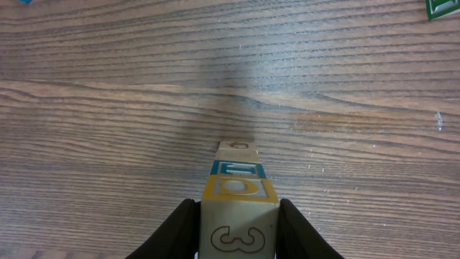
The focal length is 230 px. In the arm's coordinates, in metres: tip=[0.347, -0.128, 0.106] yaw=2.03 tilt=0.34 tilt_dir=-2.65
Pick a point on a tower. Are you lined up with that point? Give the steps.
Tower: at (237, 189)
Going straight down, the gripper lands at: (228, 212)
Error right in the image ≈ 0.003 m
Error up in the image ≈ 0.011 m
Image right, in the arm's axes = (cos(yaw), sin(yaw)) = (cos(2.03), sin(2.03)) = (-0.443, 0.896)
Image up, in the arm's axes = (-sin(yaw), cos(yaw)) = (-0.896, -0.443)
Move = error right * image right + error up * image up = 0.003 * (-0.443, 0.896) + 0.011 * (-0.896, -0.443) = (-0.011, -0.002) m
Goal = tip + move = (0.347, -0.128) + (-0.011, -0.002) = (0.336, -0.130) m
Distance to move = sqrt((-0.011)^2 + (-0.002)^2) = 0.011 m
Lined up (within 0.02 m)? 0.011 < 0.02, so yes
